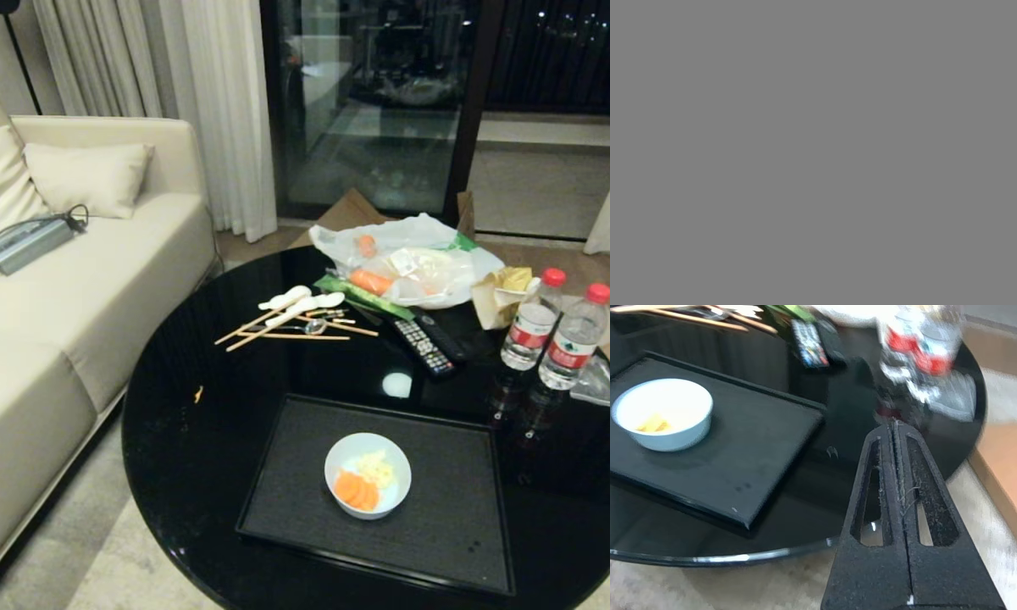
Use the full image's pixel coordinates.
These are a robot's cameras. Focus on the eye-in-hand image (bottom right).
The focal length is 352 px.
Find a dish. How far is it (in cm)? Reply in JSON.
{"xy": [662, 413], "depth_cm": 51.3}
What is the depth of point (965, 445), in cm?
59.0
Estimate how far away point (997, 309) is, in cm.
228.5
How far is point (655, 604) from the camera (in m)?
0.755
